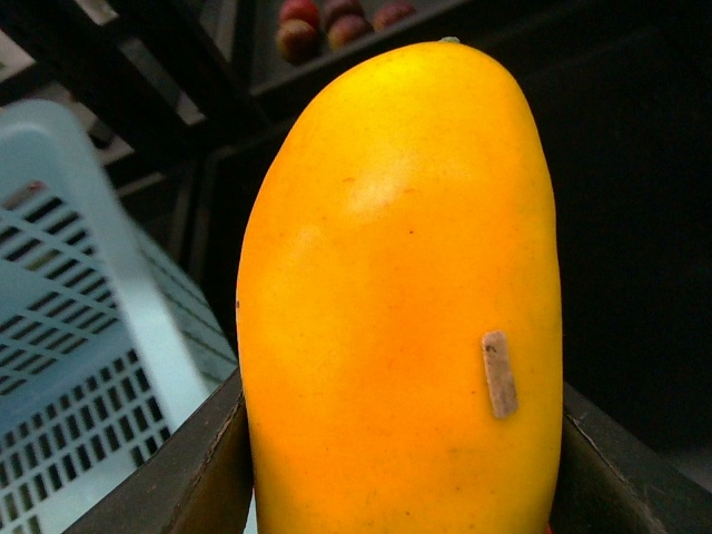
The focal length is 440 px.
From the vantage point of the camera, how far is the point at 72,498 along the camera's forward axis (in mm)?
347

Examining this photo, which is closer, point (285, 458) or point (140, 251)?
point (285, 458)

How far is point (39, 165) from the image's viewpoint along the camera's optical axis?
0.765 ft

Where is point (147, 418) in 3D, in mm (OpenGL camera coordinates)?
(-169, -119, -355)

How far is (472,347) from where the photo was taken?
0.06 meters

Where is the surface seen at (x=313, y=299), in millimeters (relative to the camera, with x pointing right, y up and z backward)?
(-7, -4, -67)

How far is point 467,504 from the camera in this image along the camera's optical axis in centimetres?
6.3

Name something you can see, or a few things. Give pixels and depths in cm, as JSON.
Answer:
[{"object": "basket wall", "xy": [67, 256], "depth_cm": 28.9}, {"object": "yellow-orange mango", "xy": [401, 288], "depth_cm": 6.4}]

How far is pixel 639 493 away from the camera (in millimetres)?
61

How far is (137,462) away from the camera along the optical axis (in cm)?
34.8

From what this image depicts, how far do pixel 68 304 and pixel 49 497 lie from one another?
0.16 m

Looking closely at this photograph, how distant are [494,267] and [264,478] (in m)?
0.05

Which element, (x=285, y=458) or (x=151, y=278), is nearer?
(x=285, y=458)

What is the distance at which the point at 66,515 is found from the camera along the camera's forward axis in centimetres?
34.2

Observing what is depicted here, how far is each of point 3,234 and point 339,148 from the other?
0.28 metres

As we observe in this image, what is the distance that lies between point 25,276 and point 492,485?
1.062ft

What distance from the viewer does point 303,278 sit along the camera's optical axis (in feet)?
0.22

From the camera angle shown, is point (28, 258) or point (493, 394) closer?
point (493, 394)
